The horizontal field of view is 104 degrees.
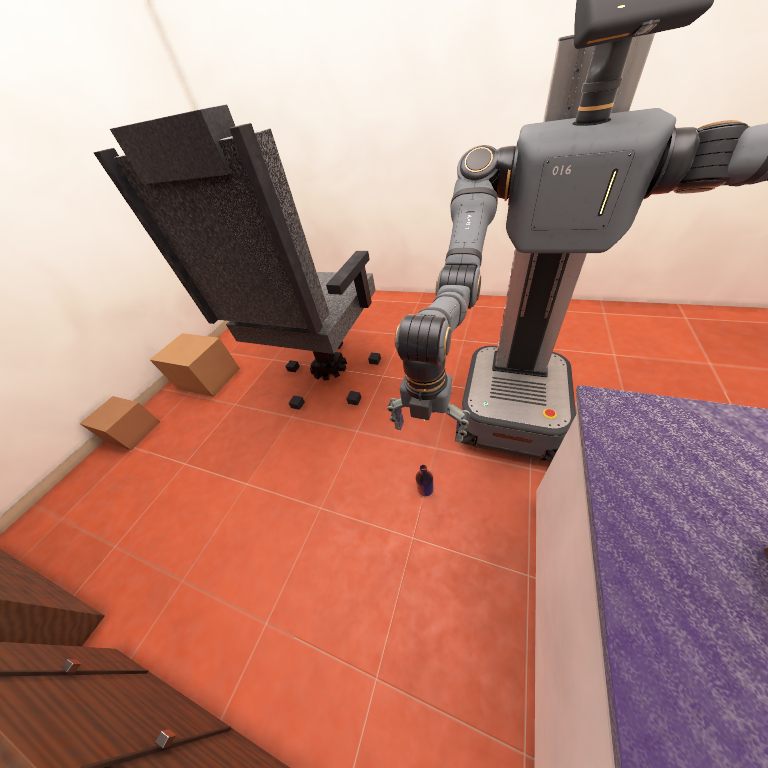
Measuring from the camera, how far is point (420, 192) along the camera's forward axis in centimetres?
183.7

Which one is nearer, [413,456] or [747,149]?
[747,149]

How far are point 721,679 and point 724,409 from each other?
0.508 m

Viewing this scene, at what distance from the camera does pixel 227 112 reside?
30.04 inches

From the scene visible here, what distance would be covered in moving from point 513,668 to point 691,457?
2.479 ft

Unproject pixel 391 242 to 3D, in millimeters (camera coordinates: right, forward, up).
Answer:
(54, 2126, 1018)

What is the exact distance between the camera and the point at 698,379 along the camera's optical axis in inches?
55.81

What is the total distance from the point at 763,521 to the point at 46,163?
264.2 centimetres

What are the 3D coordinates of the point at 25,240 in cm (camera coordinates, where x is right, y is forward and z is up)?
(-160.9, 132.5, 64.4)

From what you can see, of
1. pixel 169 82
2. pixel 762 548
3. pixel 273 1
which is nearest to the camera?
pixel 762 548

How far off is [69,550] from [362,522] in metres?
1.286

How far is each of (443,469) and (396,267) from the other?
5.241 feet

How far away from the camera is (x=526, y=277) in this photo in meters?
0.985

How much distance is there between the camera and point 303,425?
5.150ft

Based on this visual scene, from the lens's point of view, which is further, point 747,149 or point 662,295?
point 662,295

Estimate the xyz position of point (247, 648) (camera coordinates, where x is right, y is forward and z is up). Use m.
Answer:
(-0.443, 0.959, -0.859)

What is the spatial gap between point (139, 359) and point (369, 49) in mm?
2113

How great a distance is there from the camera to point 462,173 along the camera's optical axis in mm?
694

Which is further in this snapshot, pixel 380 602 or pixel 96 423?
pixel 96 423

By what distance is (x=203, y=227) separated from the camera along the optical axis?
0.962m

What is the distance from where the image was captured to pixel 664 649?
1.329 feet

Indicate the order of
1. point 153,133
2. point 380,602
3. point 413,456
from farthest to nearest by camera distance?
point 413,456, point 380,602, point 153,133

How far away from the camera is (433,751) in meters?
0.761
